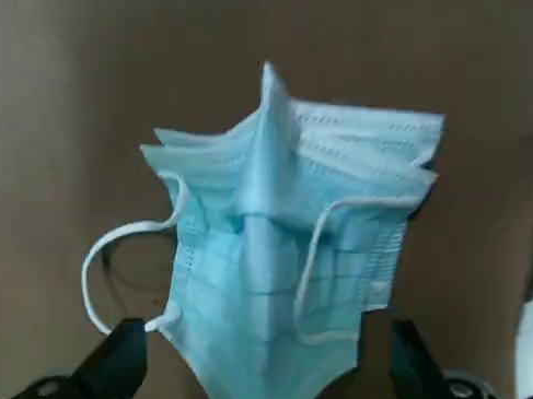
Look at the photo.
Quick one: lateral offset from the jaws to the used mask at 294,200 (cm)? Format: JSON Count left as positive.

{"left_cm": -1}

Where is the used mask at 294,200 vertically relative to where my hand is pointing, in the wrist camera image (cm)? Format: JSON Positive means down.

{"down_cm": -5}

